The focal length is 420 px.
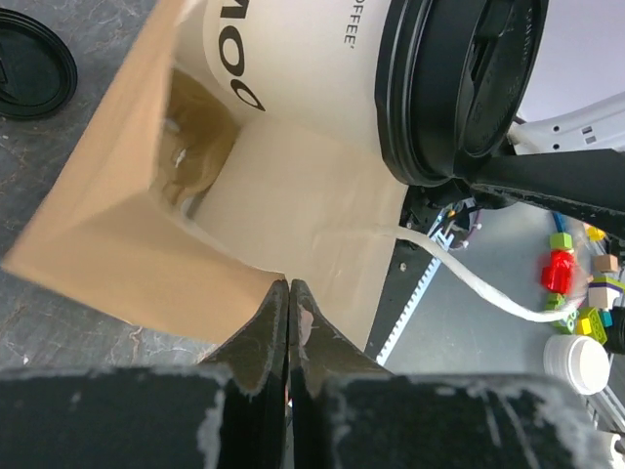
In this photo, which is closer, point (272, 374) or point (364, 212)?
point (272, 374)

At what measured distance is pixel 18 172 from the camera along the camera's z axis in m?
0.333

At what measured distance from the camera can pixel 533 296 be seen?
2.354ft

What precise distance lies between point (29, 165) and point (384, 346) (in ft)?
1.358

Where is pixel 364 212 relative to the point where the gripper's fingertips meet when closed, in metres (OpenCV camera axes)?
(0.032, -0.029, 0.049)

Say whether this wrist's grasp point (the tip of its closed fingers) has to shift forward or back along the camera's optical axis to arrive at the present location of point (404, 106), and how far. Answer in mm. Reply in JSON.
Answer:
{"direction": "back", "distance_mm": 28}

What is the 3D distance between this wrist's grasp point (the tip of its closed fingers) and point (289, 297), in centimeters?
2.3

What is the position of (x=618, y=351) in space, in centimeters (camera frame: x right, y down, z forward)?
(57.1, 21.8, 80.4)

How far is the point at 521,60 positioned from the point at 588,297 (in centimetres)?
78.8

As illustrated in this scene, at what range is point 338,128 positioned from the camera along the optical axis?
0.158 meters

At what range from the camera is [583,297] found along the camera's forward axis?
2.581ft

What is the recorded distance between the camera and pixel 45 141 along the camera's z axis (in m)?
0.347

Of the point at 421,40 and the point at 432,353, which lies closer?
the point at 421,40

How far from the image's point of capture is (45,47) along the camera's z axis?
351 millimetres

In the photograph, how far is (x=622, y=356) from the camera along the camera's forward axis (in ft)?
2.890

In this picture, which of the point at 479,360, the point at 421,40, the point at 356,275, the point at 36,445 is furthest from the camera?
the point at 479,360

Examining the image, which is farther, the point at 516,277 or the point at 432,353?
the point at 516,277

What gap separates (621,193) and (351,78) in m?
0.099

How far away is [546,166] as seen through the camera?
0.526 ft

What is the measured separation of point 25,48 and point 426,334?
532 mm

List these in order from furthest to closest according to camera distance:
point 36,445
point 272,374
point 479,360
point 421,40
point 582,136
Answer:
point 479,360 > point 582,136 > point 421,40 > point 272,374 > point 36,445

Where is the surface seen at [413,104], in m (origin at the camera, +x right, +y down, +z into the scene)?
(0.028, -0.037, 0.121)

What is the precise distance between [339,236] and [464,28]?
0.115 metres

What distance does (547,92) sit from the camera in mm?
739

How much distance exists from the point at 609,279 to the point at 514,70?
2.695 ft

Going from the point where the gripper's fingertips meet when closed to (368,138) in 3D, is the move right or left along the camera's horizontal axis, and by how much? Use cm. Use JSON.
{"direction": "right", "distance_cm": 2.8}

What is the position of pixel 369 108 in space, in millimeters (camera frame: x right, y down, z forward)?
(18, -40, 137)
